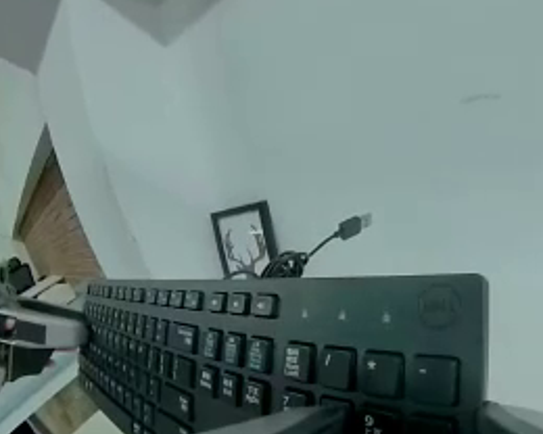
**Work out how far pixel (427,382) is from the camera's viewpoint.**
I'd estimate 8.6 cm.

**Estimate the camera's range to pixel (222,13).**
It's about 55.7 cm away.

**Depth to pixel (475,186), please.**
I'd estimate 34.6 cm.

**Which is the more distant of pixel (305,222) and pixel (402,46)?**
Pixel (305,222) is further.

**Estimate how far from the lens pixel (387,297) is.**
I'd say 10.3 cm.

